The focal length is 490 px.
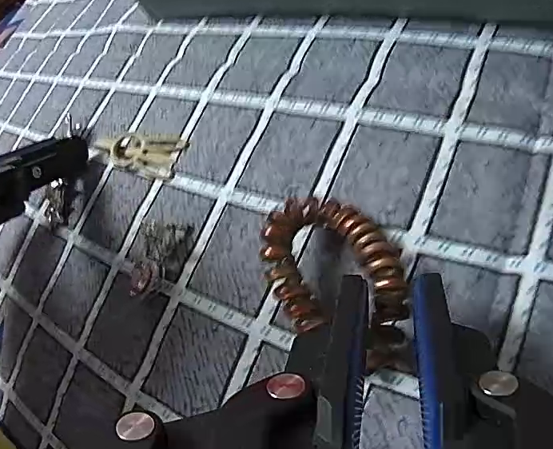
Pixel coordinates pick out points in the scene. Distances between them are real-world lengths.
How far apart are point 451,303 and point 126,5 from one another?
0.296 meters

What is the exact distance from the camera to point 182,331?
178 millimetres

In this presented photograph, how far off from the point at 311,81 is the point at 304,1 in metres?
0.043

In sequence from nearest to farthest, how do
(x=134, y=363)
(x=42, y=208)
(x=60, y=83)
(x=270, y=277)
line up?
1. (x=270, y=277)
2. (x=134, y=363)
3. (x=42, y=208)
4. (x=60, y=83)

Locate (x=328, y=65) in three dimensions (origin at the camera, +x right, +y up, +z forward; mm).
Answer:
(21, 67, 201)

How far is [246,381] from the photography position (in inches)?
6.23

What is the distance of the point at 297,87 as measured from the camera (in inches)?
7.99

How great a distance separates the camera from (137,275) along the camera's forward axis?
0.626 ft

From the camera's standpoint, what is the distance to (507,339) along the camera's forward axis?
12.6 centimetres

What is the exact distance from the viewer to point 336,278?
0.159m

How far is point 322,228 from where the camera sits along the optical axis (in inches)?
6.67

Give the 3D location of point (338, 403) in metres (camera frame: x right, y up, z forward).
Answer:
(0.009, -0.031, 0.080)

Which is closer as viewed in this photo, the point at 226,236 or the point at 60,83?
the point at 226,236

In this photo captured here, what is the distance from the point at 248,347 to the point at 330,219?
5.1 cm

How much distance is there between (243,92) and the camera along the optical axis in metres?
0.216

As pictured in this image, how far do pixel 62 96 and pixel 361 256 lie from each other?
246mm

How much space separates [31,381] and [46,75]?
0.223 meters

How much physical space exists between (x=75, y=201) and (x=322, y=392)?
198mm

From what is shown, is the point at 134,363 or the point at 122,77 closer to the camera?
the point at 134,363

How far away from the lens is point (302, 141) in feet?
0.622

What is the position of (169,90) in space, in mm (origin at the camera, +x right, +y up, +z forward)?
(-57, 67, 244)

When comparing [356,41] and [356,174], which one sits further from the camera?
[356,41]

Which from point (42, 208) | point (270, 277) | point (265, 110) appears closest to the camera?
point (270, 277)
